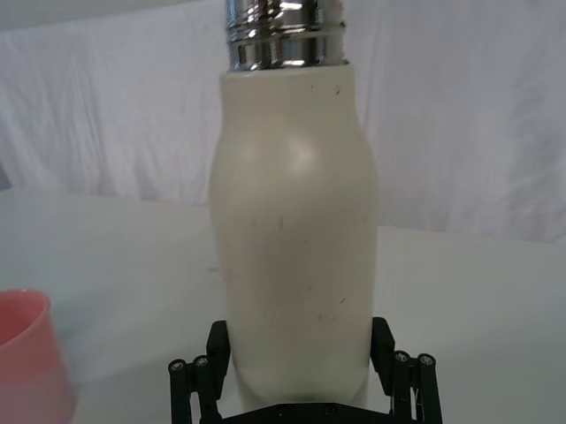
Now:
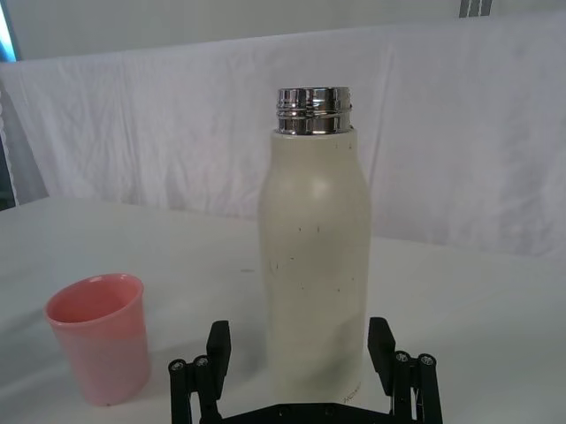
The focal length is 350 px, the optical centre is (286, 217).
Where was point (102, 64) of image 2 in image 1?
[54, 37]
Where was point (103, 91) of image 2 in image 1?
[58, 68]
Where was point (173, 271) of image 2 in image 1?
[130, 272]
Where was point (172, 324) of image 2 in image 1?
[116, 341]
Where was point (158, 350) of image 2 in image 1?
[97, 377]
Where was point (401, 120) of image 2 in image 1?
[394, 89]
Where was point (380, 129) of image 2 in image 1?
[370, 100]
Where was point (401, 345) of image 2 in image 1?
hidden
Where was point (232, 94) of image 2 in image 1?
[200, 66]
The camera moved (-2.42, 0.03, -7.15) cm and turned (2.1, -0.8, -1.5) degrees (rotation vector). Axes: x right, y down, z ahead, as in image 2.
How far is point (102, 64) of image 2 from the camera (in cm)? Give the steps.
Same point in image 1: (54, 37)
Lens distortion: small
With the camera's turn undone = (54, 37) rotated by (-2.1, 0.8, 1.5) degrees = (70, 49)
Disparity in x = 70 - 102 = -32 px
Pixels from centre = 70 - 286 = -216 px
Depth = (focal length · move right - pixels from centre · move ahead) / disparity = (350 · (-2.42) - (-216) · (-7.15)) / (-32) = (-847 - 1544.4) / (-32) = -2391.4 / (-32) = 74.7 cm
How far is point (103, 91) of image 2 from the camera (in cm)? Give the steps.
Same point in image 1: (58, 68)
Lens distortion: small
With the camera's turn undone = (58, 68) rotated by (-2.1, 0.8, 1.5) degrees = (72, 78)
Disparity in x = 72 - 103 = -31 px
Pixels from centre = 72 - 286 = -214 px
Depth = (focal length · move right - pixels from centre · move ahead) / disparity = (350 · (-2.42) - (-214) · (-7.15)) / (-31) = (-847 - 1530.1) / (-31) = -2377.1 / (-31) = 76.7 cm
